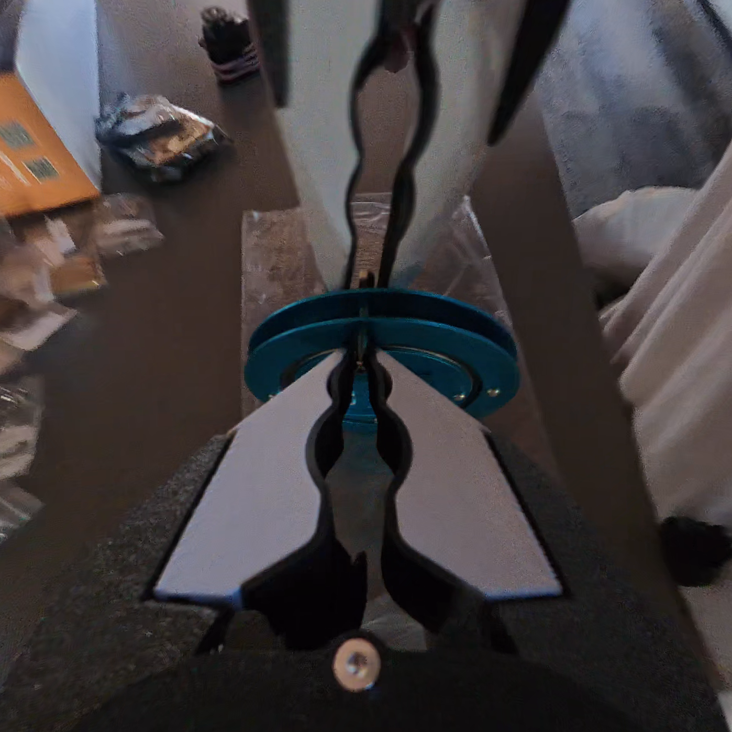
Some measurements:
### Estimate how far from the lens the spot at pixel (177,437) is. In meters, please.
0.245 m

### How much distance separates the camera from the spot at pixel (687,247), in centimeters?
24.7 cm

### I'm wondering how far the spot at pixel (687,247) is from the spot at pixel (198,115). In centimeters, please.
39.2 cm

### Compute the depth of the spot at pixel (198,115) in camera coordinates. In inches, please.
15.3 in

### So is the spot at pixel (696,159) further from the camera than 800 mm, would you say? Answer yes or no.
yes

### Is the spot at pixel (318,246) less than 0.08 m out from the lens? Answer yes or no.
no

